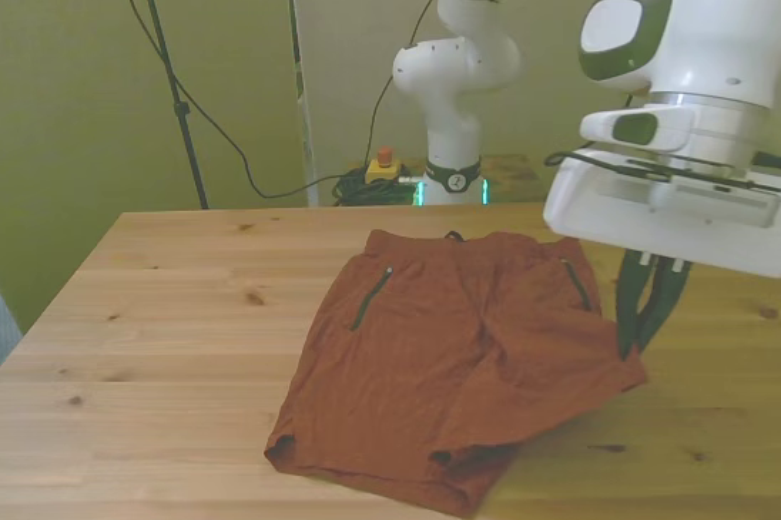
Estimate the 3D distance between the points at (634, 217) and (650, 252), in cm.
3.5
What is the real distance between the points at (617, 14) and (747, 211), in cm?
19.0
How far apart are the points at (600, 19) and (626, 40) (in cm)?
4.3
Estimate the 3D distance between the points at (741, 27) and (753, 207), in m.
0.14
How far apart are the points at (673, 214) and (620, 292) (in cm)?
8.1
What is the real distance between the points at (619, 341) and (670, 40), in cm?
24.7
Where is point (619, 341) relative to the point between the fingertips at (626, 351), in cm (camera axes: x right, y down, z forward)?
-0.9, -1.0, -0.7
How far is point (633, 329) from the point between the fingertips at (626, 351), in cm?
2.6
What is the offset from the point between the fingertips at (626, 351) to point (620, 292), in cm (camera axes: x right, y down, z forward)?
-0.7, -5.2, -0.5
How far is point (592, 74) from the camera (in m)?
0.51
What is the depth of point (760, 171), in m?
0.45
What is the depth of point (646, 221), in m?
0.45
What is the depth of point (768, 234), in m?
0.44
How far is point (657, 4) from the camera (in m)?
0.44
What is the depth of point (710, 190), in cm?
44.0
